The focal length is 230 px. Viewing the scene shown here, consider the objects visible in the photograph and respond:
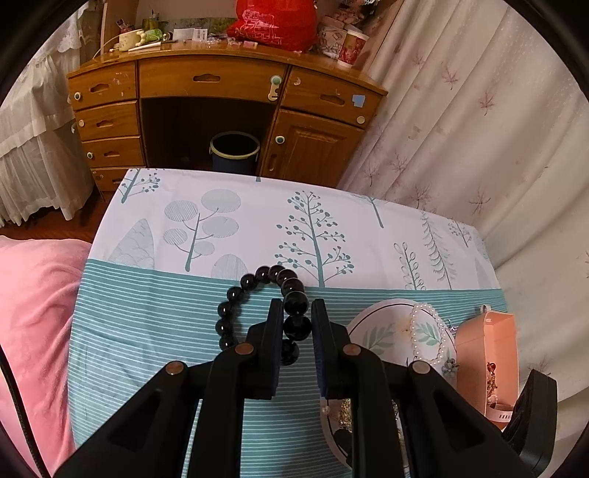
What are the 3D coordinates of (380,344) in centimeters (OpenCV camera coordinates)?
(8.9, 9.7, 20.4)

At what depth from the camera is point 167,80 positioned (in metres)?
0.493

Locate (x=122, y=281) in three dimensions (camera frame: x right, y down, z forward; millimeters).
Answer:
(-159, 30, 166)

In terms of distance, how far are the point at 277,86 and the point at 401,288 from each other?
2.246ft

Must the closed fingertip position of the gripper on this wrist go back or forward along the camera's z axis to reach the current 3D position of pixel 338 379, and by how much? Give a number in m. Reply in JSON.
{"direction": "back", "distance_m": 0.063}

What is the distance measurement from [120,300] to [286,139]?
0.778m

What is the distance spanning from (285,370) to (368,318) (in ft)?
0.328

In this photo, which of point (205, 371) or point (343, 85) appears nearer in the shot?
point (205, 371)

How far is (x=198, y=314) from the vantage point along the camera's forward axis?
0.175 metres

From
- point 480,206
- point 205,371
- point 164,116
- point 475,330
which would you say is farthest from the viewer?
point 164,116

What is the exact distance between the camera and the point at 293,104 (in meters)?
0.654

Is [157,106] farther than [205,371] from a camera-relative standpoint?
Yes

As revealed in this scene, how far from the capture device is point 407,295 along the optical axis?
0.246 m

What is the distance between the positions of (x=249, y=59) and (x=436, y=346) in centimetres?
80.6

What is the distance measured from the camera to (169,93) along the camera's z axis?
0.533 m

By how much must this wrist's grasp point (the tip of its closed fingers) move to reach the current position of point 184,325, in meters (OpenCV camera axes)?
(-0.091, 0.029, 0.036)

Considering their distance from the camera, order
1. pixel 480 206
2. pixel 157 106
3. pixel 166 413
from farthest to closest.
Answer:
pixel 157 106
pixel 480 206
pixel 166 413

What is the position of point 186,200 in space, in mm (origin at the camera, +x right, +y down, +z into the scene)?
(-121, -55, 231)

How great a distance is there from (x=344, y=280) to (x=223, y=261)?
124 millimetres

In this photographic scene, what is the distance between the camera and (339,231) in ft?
0.878

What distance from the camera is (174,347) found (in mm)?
155

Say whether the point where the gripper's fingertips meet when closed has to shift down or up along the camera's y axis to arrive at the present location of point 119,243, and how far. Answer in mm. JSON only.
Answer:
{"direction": "up", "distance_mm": 40}

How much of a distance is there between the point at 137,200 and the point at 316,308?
233mm

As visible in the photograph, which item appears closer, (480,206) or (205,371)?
(205,371)

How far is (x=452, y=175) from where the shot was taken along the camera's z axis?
1.587ft

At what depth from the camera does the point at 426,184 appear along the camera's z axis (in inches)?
21.93

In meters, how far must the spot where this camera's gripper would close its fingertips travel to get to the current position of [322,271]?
0.105
